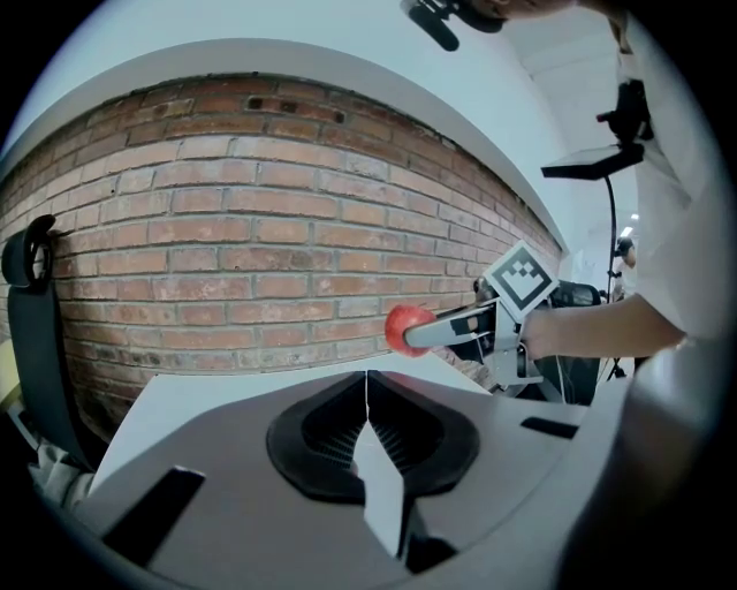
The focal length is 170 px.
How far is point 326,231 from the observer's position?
36.8cm

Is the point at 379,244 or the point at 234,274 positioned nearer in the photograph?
the point at 234,274

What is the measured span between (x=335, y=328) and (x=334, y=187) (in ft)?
1.115

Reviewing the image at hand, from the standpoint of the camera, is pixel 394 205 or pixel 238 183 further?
pixel 394 205

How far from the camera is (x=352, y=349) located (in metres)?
0.472

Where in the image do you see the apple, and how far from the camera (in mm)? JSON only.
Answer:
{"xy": [403, 328], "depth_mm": 220}

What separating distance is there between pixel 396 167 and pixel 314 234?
0.282 m

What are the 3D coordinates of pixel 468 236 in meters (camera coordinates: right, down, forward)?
(0.374, -0.206, 0.571)

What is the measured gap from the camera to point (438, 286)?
0.556 meters

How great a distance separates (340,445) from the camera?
7.8 cm

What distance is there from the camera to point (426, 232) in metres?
0.486

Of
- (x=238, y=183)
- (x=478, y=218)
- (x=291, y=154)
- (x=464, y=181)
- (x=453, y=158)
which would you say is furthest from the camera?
(x=478, y=218)

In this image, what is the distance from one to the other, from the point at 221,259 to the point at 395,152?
489mm

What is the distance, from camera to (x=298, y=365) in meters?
0.413

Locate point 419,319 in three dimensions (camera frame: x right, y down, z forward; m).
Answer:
(0.070, 0.036, 0.222)

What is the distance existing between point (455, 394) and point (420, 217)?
48.7 centimetres

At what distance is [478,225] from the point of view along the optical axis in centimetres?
58.7

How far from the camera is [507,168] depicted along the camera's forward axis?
0.456 m
